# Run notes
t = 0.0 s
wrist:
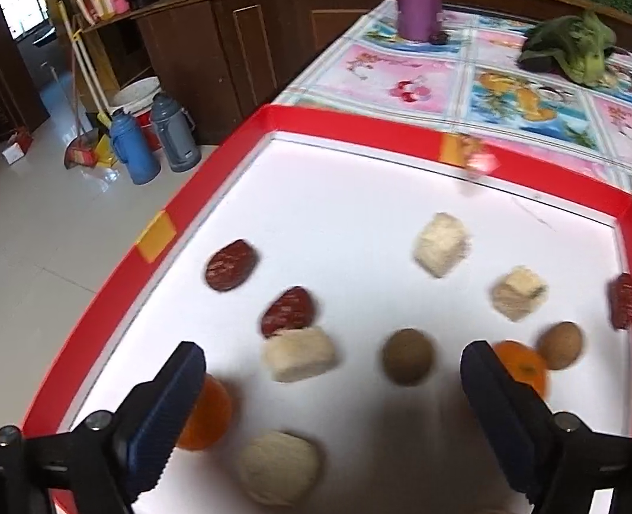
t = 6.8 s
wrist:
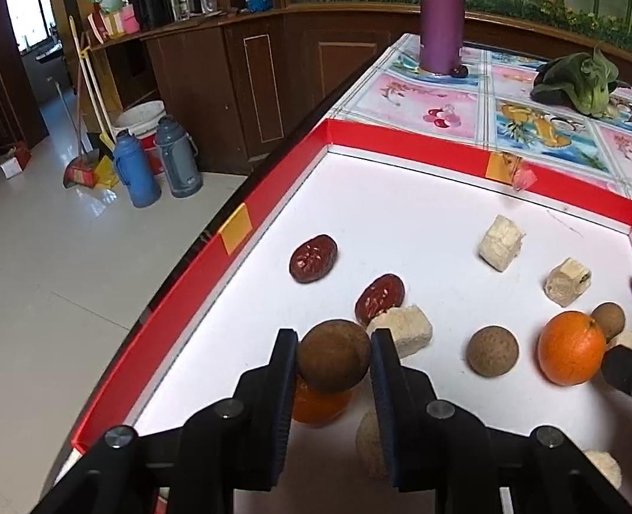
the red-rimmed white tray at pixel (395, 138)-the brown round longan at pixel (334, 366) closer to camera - The brown round longan.
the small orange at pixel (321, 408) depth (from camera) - 12 cm.
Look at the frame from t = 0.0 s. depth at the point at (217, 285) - 17 cm.
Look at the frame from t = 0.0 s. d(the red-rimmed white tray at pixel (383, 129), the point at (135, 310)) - 18 cm.
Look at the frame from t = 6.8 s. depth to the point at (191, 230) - 137 cm.
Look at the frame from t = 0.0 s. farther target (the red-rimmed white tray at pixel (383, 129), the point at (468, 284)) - The red-rimmed white tray at pixel (383, 129).
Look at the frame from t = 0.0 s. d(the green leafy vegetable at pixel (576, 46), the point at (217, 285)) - 41 cm.
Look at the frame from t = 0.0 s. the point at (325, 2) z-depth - 104 cm.
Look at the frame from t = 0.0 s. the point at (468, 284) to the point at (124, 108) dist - 165 cm.
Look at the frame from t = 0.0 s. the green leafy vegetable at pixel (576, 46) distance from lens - 26 cm.
